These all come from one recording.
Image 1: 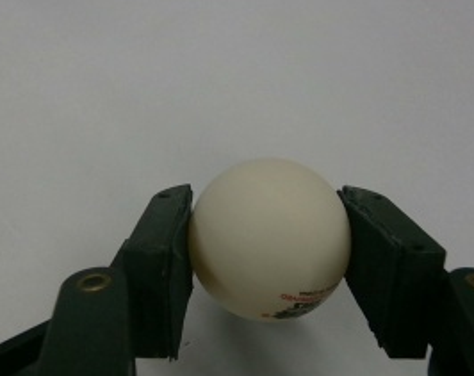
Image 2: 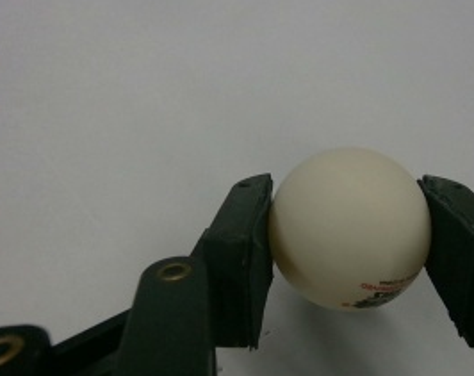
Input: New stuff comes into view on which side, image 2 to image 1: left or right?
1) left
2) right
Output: 2
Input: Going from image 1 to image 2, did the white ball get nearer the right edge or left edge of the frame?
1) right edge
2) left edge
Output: 1
